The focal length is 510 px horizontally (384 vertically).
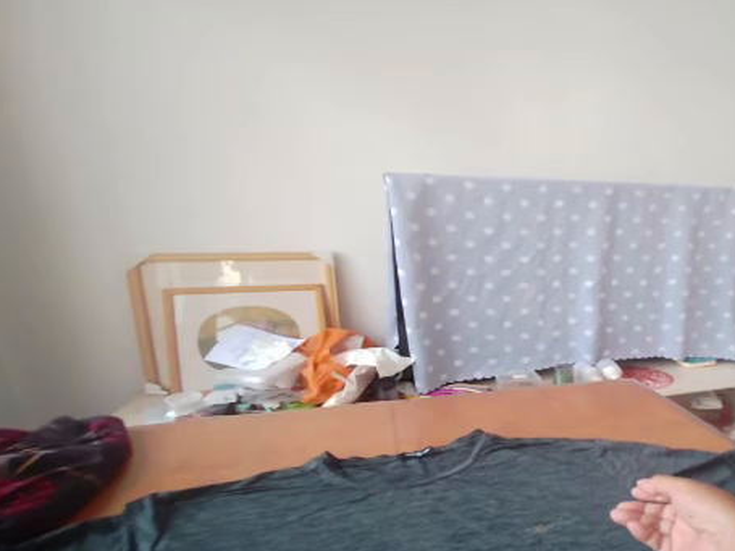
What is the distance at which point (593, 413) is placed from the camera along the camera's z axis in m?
0.72

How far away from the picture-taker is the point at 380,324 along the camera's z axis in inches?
63.01

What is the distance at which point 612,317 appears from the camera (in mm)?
1428

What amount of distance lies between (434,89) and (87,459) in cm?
160.0

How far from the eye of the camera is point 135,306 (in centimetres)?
174.2

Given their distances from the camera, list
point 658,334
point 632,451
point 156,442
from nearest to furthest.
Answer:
point 632,451
point 156,442
point 658,334

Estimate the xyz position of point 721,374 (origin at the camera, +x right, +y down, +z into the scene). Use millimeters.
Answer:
(1110, 418, 1380)

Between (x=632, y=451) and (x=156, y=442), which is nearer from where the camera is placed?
(x=632, y=451)

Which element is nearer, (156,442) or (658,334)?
(156,442)

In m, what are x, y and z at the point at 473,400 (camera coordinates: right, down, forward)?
(0.174, 0.282, 0.848)

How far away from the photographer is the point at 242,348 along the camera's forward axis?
1.61 meters

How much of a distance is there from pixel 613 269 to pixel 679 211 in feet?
1.03

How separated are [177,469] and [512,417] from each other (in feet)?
1.43

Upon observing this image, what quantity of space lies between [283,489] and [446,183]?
0.99 metres

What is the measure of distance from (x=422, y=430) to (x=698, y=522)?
1.468 feet

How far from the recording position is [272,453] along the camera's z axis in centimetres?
72.5

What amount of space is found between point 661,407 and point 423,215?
849mm

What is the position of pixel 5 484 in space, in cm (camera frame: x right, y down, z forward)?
(-35.3, 29.3, 66.3)

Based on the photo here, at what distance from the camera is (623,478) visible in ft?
1.70

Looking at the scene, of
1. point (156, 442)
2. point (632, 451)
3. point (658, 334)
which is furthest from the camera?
point (658, 334)

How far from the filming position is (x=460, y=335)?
1.44 metres

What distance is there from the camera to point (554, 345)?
1.44 m
